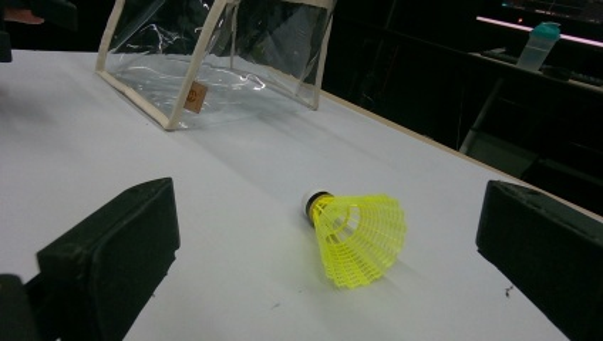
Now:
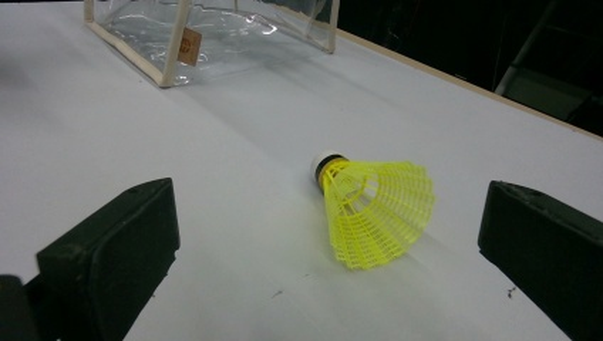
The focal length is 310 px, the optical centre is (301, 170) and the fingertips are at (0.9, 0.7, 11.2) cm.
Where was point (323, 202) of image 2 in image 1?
[313, 232]
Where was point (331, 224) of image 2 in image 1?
[321, 247]
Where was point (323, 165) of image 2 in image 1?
[312, 200]
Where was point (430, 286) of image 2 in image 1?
[405, 304]
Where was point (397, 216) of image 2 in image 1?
[376, 244]
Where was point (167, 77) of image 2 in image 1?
[172, 121]
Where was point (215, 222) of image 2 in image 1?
[216, 245]
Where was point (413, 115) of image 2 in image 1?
[388, 165]
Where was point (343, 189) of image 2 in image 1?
[332, 216]
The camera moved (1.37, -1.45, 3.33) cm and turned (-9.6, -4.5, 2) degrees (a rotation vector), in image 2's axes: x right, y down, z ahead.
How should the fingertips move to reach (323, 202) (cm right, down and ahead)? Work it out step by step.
Same point in image 1: (313, 232)
Lens distortion: small
With the camera's turn undone = (313, 232) rotated by (9.6, 4.5, -2) degrees = (338, 179)
Disparity in y = 179 - 202 = -23 px
Pixels from centre = 179 - 170 = 9 px
Depth = (focal length · move down - pixels from centre · move ahead) / disparity = (310 · (-1.45) - 9 · 3.33) / (-23) = (-449.5 - 29.97) / (-23) = -479.47 / (-23) = 20.8 cm
Right of the camera = (x - centre x) · depth / focal length = (323 - 301) · 20.8 / 310 = 1.5 cm
Down from the camera = (y - centre y) · depth / focal length = (202 - 170) · 20.8 / 310 = 2.1 cm
From the fingertips = (right, down, depth) - fingertips = (1.5, 2.1, 20.8) - (0.9, 0.7, 11.2) = (0.6, 1.4, 9.6) cm
Between the fingers? no
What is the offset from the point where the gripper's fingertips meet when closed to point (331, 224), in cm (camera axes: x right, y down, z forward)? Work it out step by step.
Same point in image 1: (321, 247)
Lens distortion: small
With the camera's turn undone = (321, 247) rotated by (9.6, 4.5, -2) degrees = (347, 193)
Disparity in y = 193 - 224 = -31 px
Pixels from centre = 193 - 170 = 23 px
Depth = (focal length · move down - pixels from centre · move ahead) / disparity = (310 · (-1.45) - 23 · 3.33) / (-31) = (-449.5 - 76.59) / (-31) = -526.09 / (-31) = 17.0 cm
Right of the camera = (x - centre x) · depth / focal length = (331 - 301) · 17.0 / 310 = 1.6 cm
Down from the camera = (y - centre y) · depth / focal length = (224 - 170) · 17.0 / 310 = 3.0 cm
From the fingertips = (right, down, depth) - fingertips = (1.6, 3.0, 17.0) - (0.9, 0.7, 11.2) = (0.7, 2.3, 5.8) cm
Between the fingers? no
